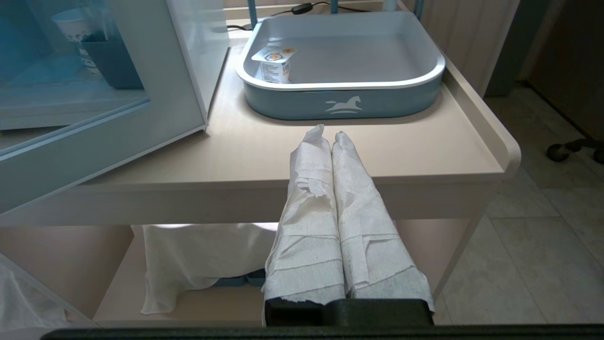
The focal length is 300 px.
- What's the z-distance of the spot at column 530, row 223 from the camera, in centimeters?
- That's 136.1 cm.
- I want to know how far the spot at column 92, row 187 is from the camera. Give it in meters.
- That's 0.417 m.
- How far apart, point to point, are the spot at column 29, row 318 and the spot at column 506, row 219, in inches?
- Straight line: 68.1 in.
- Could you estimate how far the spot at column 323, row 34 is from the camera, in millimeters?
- Looks like 725 mm.
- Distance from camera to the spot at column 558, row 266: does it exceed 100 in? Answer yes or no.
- no
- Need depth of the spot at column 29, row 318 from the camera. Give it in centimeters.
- I'd say 78.5 cm.
